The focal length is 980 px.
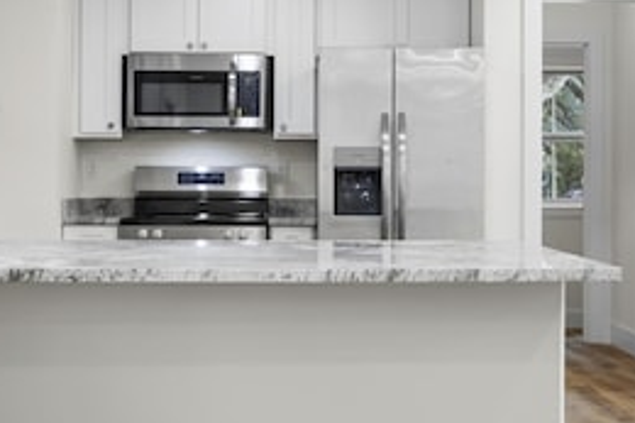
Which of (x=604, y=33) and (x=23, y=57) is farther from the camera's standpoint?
(x=604, y=33)

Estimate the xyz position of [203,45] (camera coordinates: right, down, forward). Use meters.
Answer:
(-0.60, -0.88, 5.17)

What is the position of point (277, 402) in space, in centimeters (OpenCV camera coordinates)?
(-10, 47, 247)

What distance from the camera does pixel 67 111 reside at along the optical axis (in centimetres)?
502

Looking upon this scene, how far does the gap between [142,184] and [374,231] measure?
1.37 metres

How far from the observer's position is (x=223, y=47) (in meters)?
5.18

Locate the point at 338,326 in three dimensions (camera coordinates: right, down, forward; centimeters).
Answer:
(5, 28, 246)

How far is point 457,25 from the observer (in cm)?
517

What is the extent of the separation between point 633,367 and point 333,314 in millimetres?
3980

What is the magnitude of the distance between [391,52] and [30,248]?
2551 mm

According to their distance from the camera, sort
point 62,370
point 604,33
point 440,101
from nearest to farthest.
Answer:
point 62,370 → point 440,101 → point 604,33

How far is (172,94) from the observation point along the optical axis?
5.09 m

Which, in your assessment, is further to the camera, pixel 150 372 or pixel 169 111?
pixel 169 111

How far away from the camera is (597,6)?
6.78 metres

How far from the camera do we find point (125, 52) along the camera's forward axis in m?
5.16

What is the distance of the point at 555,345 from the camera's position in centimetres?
250

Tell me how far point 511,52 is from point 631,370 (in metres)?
2.15

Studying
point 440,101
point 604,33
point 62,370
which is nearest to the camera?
point 62,370

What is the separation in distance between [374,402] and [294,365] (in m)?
0.22

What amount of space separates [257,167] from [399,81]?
1085 mm

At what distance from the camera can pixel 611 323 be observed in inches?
267

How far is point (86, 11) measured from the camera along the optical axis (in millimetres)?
5156

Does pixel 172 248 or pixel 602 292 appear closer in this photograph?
pixel 172 248
